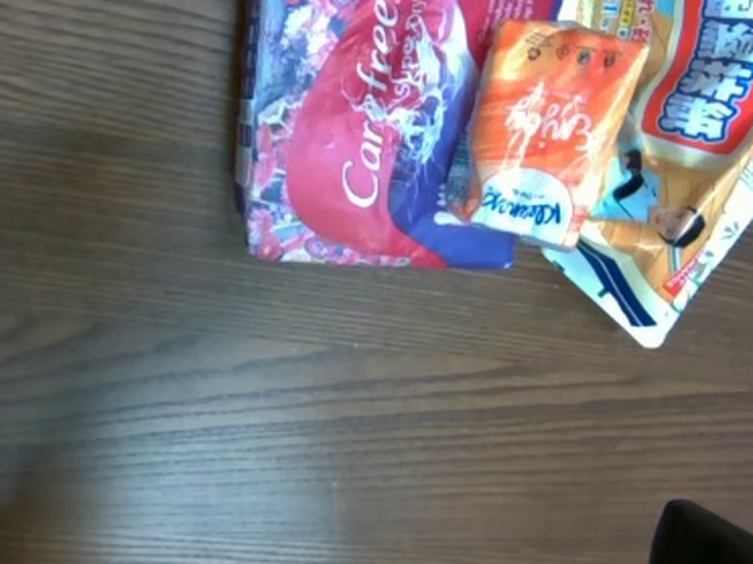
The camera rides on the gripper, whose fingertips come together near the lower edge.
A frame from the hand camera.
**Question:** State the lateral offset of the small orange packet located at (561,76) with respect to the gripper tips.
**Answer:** 9.3 centimeters to the right

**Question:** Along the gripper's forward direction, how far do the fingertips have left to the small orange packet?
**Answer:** 17.1 centimeters

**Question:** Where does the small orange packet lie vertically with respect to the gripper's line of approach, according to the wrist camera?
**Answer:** 4.3 centimeters up

